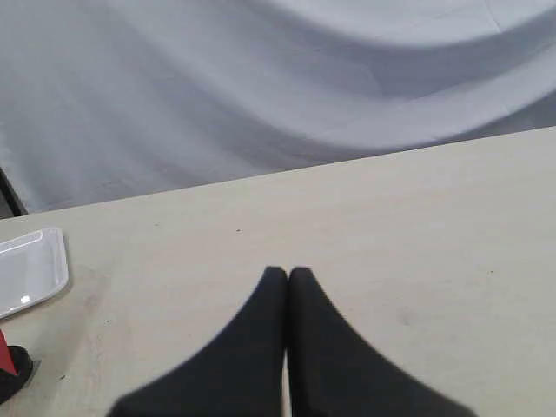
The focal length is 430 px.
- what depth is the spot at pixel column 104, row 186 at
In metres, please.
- 1.309 metres
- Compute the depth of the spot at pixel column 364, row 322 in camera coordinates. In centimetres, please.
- 39.2 centimetres
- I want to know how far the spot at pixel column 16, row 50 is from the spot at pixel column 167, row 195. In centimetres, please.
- 74.3 centimetres
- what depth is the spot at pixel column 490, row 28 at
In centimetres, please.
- 113.2 centimetres
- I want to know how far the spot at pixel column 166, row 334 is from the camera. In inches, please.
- 16.6 inches
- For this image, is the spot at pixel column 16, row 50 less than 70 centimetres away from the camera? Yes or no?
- No
